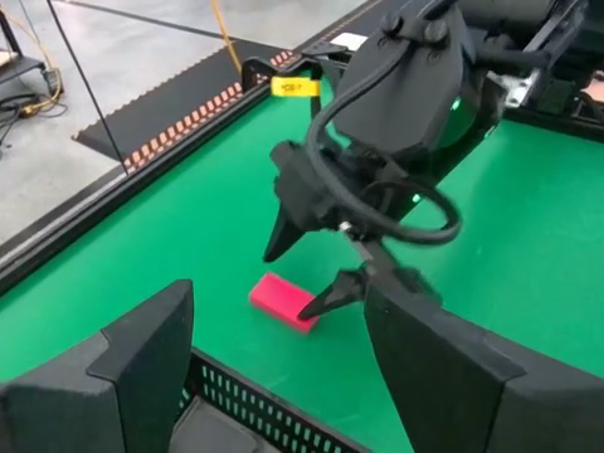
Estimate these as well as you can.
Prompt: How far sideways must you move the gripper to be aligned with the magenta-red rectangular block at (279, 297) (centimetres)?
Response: 2.4 centimetres to the right.

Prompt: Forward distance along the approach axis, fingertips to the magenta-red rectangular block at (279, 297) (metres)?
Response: 0.238 metres.

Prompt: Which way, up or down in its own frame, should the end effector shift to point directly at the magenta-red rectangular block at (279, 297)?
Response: Down.

